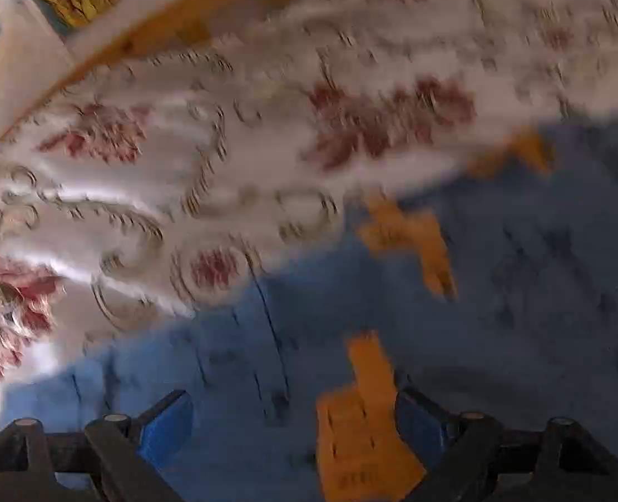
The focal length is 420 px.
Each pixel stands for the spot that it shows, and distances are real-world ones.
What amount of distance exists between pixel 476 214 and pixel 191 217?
222 millimetres

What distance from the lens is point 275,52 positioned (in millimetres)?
434

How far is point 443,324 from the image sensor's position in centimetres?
16.6

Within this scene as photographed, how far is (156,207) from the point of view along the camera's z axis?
35.1cm

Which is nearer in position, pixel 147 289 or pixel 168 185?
pixel 147 289

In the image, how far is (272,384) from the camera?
17.8cm

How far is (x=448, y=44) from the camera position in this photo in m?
0.390

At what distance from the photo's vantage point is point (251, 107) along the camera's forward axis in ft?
1.280

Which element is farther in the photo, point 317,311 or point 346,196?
point 346,196

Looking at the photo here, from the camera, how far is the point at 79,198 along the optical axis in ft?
1.133

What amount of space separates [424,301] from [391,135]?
17.1 cm

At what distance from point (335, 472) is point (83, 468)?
0.094 metres

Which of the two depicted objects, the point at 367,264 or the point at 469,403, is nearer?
the point at 469,403

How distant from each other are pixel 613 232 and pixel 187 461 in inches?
8.87

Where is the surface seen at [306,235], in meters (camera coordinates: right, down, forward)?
(-0.001, -0.010, 0.265)

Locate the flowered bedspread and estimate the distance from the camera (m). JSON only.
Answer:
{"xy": [134, 178], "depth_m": 0.364}

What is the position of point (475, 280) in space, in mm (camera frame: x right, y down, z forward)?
(75, 12, 175)

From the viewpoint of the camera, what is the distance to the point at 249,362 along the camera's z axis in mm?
185
